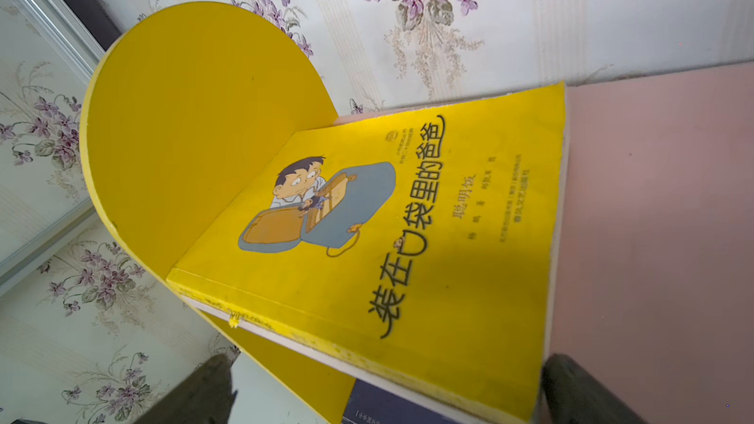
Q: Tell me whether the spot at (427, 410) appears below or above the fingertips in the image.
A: Below.
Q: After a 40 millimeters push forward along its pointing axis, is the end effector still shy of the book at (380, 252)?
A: Yes.
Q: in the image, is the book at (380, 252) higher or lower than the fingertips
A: Higher.
